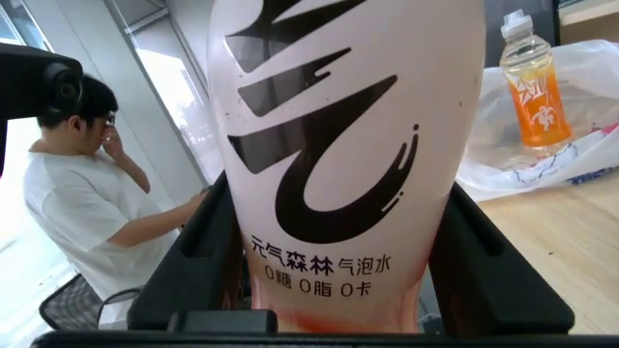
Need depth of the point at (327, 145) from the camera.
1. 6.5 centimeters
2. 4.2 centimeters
1.

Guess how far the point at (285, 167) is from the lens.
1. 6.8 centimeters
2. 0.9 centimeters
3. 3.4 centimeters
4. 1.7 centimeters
1.

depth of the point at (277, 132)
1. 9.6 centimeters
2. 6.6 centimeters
2.

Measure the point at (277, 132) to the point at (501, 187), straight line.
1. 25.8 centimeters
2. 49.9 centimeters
2.

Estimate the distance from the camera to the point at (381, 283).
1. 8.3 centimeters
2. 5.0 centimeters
1.

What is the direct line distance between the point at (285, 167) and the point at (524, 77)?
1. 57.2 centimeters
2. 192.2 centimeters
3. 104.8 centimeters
1.

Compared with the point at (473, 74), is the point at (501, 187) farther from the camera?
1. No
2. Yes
2.

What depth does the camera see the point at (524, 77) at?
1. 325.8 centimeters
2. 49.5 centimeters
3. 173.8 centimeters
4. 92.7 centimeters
2.

